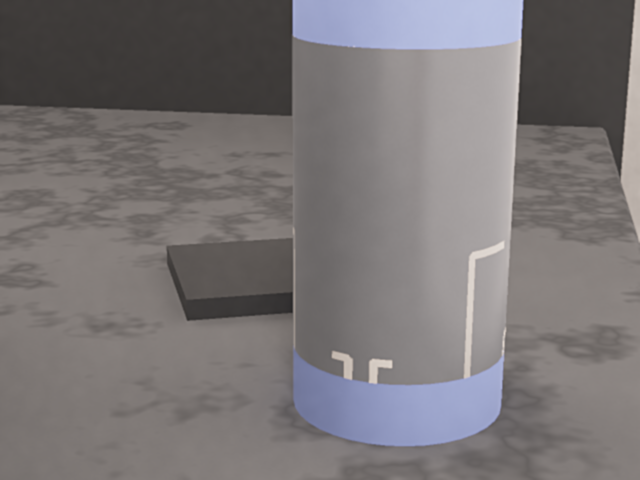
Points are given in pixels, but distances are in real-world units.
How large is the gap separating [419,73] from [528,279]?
0.506ft

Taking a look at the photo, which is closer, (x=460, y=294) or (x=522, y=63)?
(x=460, y=294)

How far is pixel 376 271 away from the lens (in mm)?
252

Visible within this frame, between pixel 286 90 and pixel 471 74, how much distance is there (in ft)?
1.359

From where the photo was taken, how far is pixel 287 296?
1.129ft

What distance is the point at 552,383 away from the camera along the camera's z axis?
0.975ft

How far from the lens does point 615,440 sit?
0.873 feet

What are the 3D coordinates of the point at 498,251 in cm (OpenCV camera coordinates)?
(4.0, 0.3, 26.1)

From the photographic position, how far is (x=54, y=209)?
45.8 centimetres

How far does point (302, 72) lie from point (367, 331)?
59mm

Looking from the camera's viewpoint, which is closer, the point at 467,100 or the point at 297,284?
the point at 467,100

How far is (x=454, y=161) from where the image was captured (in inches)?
9.67

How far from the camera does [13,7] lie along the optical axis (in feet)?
2.179

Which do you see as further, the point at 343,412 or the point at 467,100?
the point at 343,412

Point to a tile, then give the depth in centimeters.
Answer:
(233,278), 35.6 centimeters

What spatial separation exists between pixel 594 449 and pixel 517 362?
0.169ft

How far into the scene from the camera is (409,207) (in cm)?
24.7

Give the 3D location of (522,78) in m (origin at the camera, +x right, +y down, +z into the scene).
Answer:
(0.109, -0.087, 0.625)
